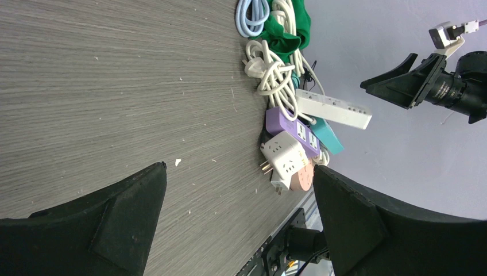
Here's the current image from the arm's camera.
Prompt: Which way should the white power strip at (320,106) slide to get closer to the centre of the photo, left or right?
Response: left

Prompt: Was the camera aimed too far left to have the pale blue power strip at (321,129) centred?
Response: yes

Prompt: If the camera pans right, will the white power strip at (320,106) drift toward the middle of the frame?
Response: yes

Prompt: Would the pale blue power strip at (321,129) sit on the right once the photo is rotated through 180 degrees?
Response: no

